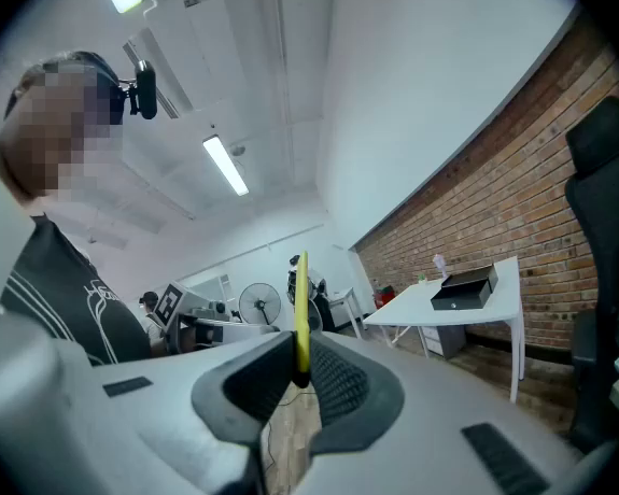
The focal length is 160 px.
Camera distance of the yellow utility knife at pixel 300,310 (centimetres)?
About 10.8 centimetres.

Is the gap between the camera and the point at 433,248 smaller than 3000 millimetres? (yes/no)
Yes.

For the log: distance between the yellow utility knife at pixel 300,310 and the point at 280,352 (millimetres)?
About 31 millimetres.

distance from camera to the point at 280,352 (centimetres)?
About 8.4 centimetres.

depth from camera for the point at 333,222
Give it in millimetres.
About 3216 millimetres.

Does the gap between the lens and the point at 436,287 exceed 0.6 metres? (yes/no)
Yes.

